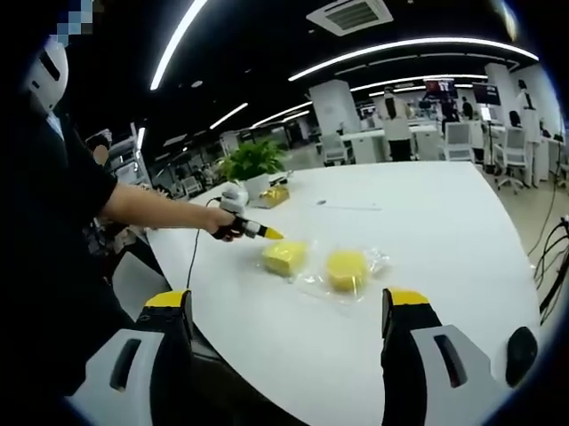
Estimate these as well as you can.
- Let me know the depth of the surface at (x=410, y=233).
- I'd say 382mm.
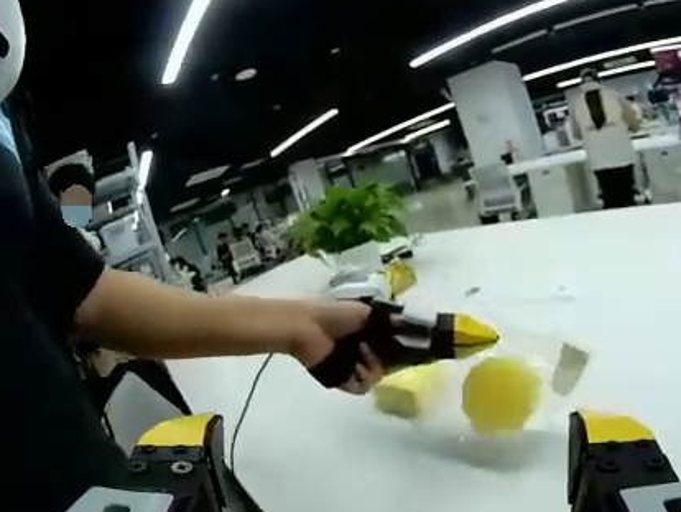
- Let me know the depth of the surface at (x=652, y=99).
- I'd say 3542mm.
